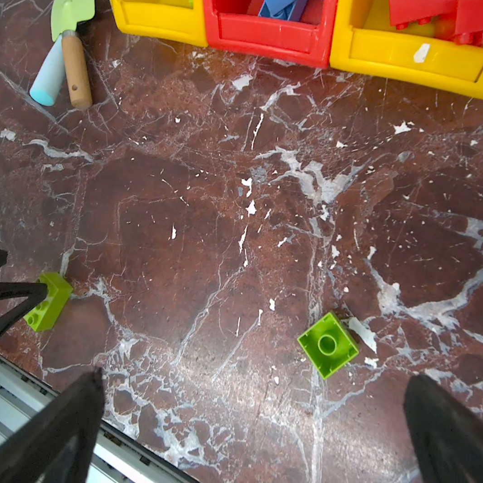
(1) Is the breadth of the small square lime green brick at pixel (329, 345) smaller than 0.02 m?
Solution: no
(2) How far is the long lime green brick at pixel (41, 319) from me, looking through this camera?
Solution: 0.317 m
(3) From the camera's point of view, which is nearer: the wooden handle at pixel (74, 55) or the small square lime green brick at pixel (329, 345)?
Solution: the small square lime green brick
